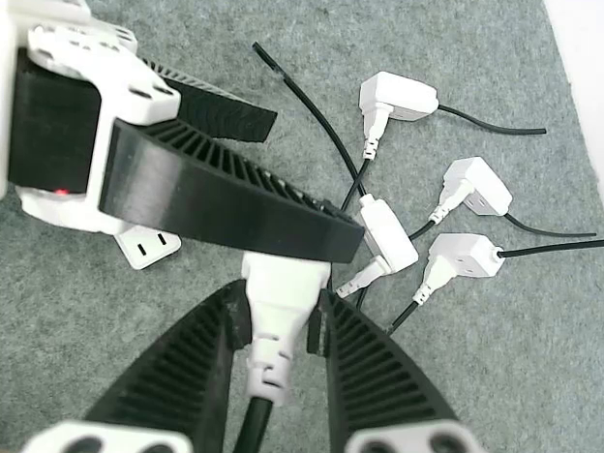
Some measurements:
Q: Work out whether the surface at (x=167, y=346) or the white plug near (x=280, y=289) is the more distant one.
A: The white plug near (x=280, y=289).
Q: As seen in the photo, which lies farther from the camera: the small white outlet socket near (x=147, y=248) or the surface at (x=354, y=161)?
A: The surface at (x=354, y=161).
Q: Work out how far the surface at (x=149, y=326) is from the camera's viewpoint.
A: Around 26.7 cm.
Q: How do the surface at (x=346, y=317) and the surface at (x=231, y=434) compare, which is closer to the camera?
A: The surface at (x=346, y=317).
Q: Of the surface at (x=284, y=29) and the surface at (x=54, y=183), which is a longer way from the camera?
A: The surface at (x=284, y=29).
